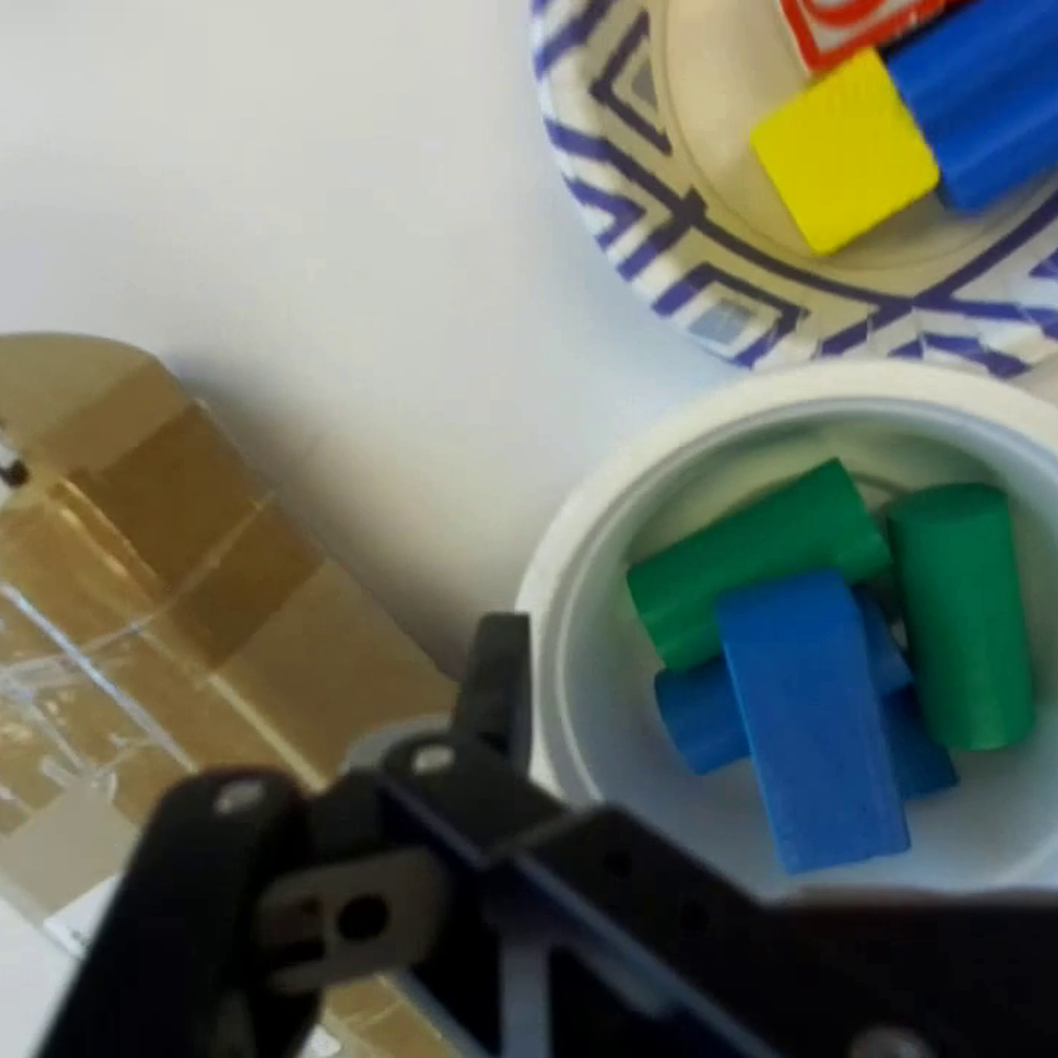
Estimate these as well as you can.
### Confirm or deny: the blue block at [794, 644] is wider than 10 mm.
yep

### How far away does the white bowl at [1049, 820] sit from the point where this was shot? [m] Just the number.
0.272

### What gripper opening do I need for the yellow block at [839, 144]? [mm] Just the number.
31

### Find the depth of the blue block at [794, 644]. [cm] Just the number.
25.1

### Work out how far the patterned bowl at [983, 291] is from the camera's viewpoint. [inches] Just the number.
10.1

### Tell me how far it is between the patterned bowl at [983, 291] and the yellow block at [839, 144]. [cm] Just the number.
5.2

